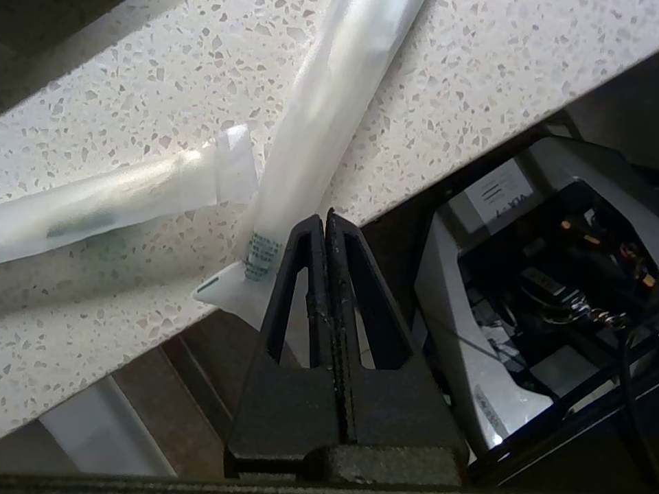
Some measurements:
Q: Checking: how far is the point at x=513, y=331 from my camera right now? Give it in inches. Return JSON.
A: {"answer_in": 33.5}
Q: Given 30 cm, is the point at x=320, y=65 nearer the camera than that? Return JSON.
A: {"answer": true}
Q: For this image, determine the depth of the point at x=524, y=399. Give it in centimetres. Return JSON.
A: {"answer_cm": 84.1}
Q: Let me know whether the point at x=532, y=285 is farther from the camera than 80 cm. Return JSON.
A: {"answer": false}
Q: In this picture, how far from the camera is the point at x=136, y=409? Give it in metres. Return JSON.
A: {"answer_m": 0.477}
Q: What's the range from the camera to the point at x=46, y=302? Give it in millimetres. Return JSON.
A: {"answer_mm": 192}
